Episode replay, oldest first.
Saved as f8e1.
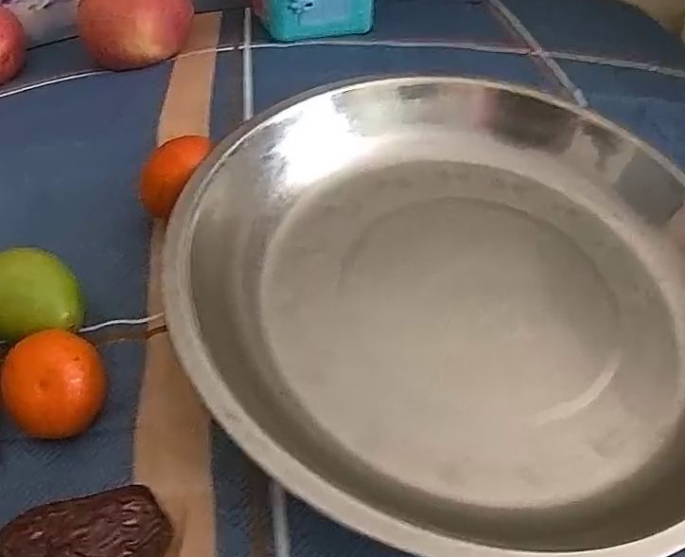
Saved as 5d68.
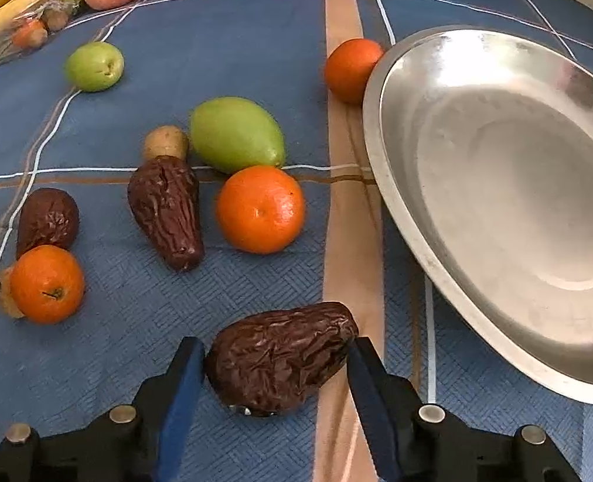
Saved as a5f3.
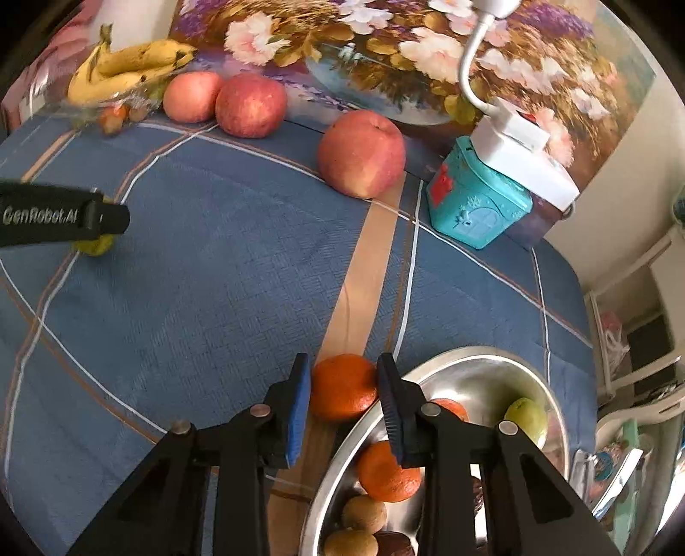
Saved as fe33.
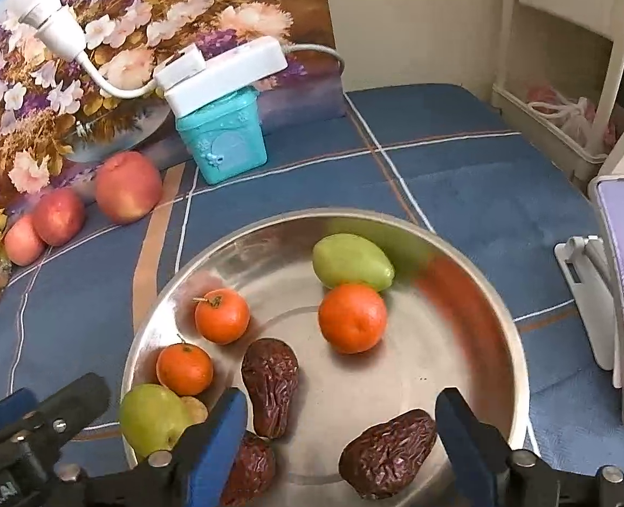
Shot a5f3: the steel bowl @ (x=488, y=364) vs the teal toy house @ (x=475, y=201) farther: The teal toy house
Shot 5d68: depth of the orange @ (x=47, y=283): 12 cm
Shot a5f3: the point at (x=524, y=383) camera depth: 16 cm
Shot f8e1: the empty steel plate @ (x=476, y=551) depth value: 12 cm
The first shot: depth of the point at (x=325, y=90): 26 cm
